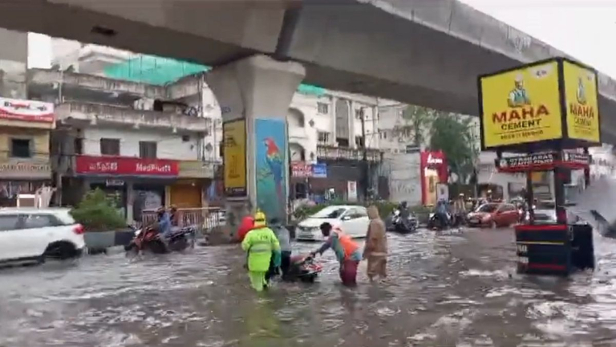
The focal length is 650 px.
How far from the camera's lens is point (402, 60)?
76.5 ft

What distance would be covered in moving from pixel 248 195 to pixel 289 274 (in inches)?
393

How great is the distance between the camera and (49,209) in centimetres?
1803

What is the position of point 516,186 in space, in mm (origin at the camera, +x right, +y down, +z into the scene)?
(20533, 1306, 64000)

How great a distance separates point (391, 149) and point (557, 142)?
4357 cm

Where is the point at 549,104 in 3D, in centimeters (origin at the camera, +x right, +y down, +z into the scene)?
(434, -123, 1167)

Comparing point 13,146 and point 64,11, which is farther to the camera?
point 13,146

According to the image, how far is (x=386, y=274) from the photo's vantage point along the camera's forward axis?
12859mm

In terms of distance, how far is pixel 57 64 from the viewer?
4488 cm

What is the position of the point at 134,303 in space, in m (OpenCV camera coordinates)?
(-2.74, 2.04, 10.23)

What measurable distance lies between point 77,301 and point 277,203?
1219 centimetres

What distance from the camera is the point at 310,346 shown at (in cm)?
695

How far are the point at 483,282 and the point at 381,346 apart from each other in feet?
17.7

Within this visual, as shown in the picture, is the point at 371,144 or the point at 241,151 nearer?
the point at 241,151

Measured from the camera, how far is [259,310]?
9.22 m

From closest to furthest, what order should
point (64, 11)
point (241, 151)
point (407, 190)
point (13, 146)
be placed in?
point (64, 11)
point (241, 151)
point (13, 146)
point (407, 190)

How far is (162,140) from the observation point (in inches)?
1428

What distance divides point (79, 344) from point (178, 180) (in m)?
29.0

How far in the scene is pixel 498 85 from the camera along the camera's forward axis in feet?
40.9

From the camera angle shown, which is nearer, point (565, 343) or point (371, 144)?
point (565, 343)

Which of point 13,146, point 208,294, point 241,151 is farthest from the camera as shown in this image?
point 13,146

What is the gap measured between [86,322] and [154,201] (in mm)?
27563

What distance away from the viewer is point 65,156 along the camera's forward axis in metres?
31.7
